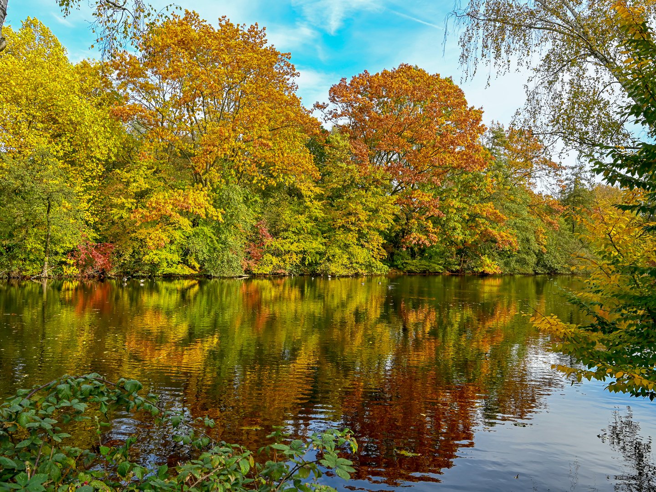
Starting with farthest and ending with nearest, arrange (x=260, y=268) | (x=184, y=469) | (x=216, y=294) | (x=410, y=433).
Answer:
1. (x=260, y=268)
2. (x=216, y=294)
3. (x=410, y=433)
4. (x=184, y=469)

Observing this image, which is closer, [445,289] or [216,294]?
[216,294]

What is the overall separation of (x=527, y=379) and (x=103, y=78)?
25.7 m

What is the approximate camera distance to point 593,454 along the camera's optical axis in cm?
508

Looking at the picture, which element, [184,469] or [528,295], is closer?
[184,469]

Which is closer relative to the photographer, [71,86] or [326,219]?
[71,86]

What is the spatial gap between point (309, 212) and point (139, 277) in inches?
479

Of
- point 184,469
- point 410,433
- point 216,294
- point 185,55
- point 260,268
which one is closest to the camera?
point 184,469

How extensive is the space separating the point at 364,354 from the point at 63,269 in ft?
64.2

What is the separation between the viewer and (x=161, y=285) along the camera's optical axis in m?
21.6

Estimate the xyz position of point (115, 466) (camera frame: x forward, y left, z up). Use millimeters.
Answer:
(4057, 1921, -1997)

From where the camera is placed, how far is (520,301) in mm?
18766

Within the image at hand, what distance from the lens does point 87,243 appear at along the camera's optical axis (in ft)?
75.5

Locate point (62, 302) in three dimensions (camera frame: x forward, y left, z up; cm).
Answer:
(1456, 867, -185)

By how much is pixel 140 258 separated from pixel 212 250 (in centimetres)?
388

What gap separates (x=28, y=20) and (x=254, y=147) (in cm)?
1497

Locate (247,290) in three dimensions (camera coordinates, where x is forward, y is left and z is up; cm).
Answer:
(2072, 371, -203)

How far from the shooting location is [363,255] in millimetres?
32411

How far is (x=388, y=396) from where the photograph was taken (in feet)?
21.8

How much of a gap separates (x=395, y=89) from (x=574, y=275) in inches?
972

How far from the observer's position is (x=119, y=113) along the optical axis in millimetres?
22297

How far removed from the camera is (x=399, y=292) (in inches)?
851

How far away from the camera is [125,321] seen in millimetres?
11539
